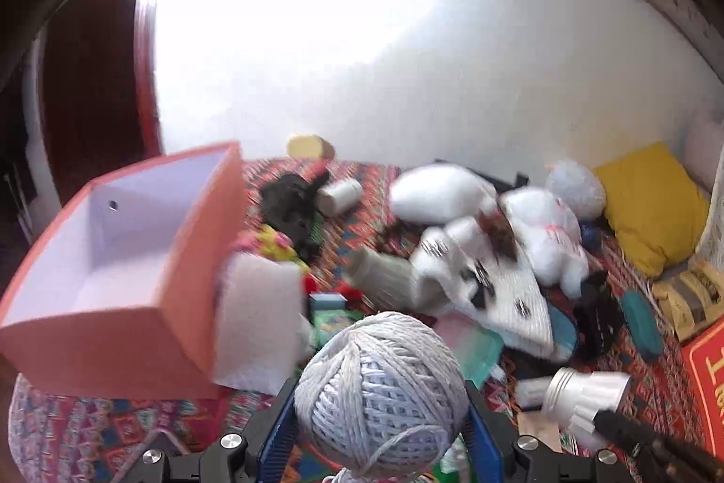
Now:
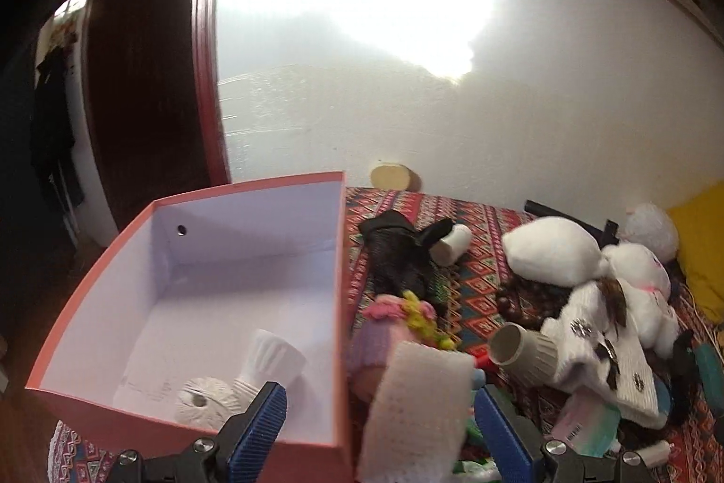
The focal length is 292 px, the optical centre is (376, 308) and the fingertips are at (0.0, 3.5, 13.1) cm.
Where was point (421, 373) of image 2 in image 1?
[250, 279]
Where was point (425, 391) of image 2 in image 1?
[254, 294]
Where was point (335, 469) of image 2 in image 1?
[177, 354]
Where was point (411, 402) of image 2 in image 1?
[244, 303]
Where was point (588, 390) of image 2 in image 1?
[460, 314]
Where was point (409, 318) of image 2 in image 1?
[261, 246]
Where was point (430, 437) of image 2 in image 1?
[262, 336]
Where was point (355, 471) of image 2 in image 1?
[210, 371]
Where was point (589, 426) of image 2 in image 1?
[459, 351]
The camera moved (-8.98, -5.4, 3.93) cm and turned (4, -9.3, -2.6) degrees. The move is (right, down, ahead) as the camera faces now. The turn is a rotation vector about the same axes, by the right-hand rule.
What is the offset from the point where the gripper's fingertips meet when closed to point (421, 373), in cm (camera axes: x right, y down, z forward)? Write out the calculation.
Match in image 1: (250, 279)
Lens distortion: too large to triangulate
Estimated depth: about 18.5 cm
Right of the camera = (x - centre x) * depth / focal length = (421 - 376) * 18.5 / 292 = 2.9 cm
Down from the camera = (y - centre y) * depth / focal length = (373 - 308) * 18.5 / 292 = 4.1 cm
From the fingertips = (right, down, depth) - fingertips = (2.9, 4.1, 18.5) - (0.0, 3.5, 13.1) = (2.9, 0.6, 5.4) cm
If I closed now, would that point be between the fingertips? no
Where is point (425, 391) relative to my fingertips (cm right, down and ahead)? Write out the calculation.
Match in image 1: (254, 294)
Lens distortion: too large to triangulate
Estimated depth: about 18.4 cm
Right of the camera: about 3.2 cm
Down from the camera: about 5.4 cm
From the fingertips = (right, down, depth) - fingertips = (3.2, 5.4, 18.4) - (0.0, 3.5, 13.1) = (3.2, 1.9, 5.3) cm
If I closed now, would that point be between the fingertips? no
